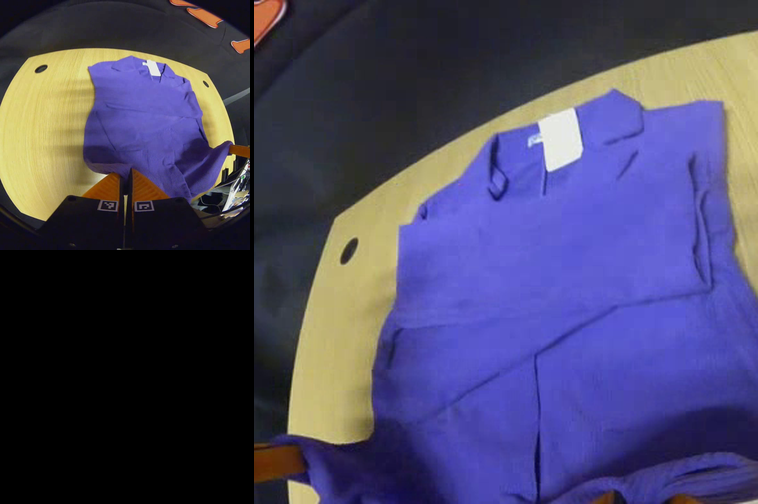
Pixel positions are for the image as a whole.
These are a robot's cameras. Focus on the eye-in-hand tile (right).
the surface at (693, 22) depth from viewpoint (meters):
0.412
the surface at (489, 240) distance from lens (meters):
0.427
the surface at (743, 411) distance from lens (meters):
0.193
spatial distance the surface at (432, 235) to the surface at (743, 411) (meters):
0.391
the surface at (432, 235) depth from viewpoint (meters):
0.491
excess range of the surface at (276, 379) relative to the surface at (520, 40) (meters):
0.593
the surface at (320, 455) depth (from camera) (meters):
0.301
